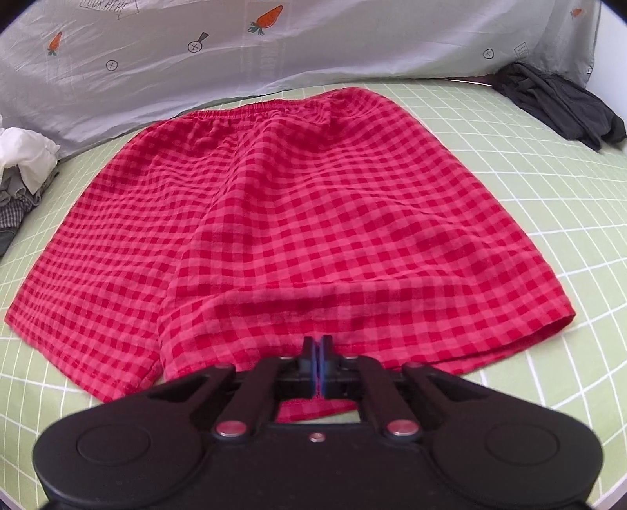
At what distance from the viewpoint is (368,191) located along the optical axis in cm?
24.1

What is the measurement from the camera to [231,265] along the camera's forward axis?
0.667 ft

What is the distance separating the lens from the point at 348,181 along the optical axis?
0.255 m

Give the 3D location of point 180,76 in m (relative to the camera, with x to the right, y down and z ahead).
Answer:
(-0.275, -0.381, 0.426)

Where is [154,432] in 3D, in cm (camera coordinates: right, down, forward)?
(-3.6, 3.5, 4.8)

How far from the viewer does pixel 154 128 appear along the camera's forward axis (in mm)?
317

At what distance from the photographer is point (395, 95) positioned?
42.2cm

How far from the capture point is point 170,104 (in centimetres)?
47.0

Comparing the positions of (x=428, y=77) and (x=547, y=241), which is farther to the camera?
(x=428, y=77)

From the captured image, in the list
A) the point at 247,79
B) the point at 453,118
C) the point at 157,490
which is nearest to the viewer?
the point at 157,490

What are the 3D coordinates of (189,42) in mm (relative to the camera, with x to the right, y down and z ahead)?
(-241, -420, 369)

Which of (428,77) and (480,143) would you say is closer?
(480,143)

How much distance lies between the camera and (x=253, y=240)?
0.221 meters

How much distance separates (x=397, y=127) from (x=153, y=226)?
27.5cm

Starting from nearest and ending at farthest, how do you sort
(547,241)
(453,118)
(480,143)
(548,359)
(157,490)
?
1. (157,490)
2. (548,359)
3. (547,241)
4. (480,143)
5. (453,118)

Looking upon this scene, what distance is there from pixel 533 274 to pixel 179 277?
0.813 ft

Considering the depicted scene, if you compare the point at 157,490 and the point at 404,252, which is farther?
the point at 404,252

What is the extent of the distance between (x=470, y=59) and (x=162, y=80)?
2.042 feet

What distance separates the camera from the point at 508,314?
16.0cm

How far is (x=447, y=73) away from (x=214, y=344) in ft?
2.066

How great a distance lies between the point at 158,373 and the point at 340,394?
5.30 inches

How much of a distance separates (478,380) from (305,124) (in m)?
0.282

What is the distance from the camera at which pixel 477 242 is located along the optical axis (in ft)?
0.624
